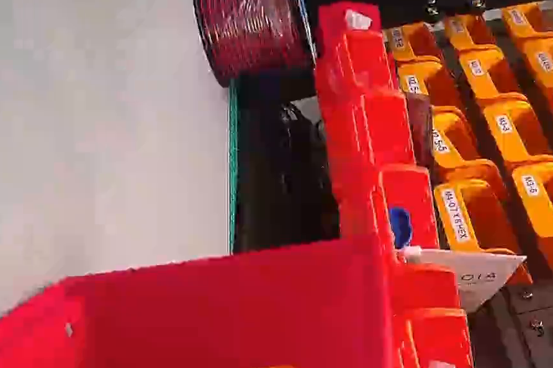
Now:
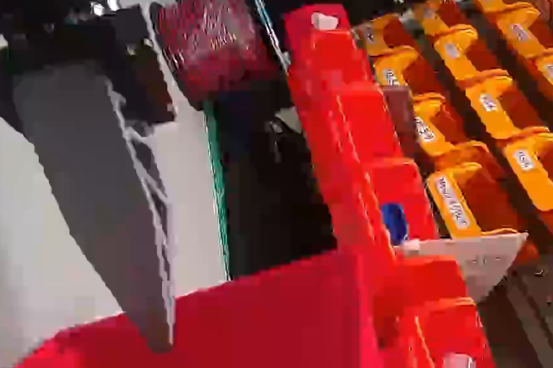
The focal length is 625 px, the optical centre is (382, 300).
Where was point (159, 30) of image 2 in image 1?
[198, 3]
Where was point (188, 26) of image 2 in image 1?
[227, 3]
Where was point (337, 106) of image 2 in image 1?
[360, 104]
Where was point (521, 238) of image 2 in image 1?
[517, 260]
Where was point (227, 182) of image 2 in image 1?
[241, 161]
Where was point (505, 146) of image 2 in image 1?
[514, 168]
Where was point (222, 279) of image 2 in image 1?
[233, 251]
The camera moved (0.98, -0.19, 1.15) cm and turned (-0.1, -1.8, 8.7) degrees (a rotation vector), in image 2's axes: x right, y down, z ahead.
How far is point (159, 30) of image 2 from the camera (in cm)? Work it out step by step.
Match in image 1: (198, 3)
Lens distortion: too large to triangulate
Estimated depth: about 49.3 cm
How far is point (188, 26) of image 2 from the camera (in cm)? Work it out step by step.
Match in image 1: (227, 3)
Lens distortion: too large to triangulate
Estimated depth: about 49.0 cm
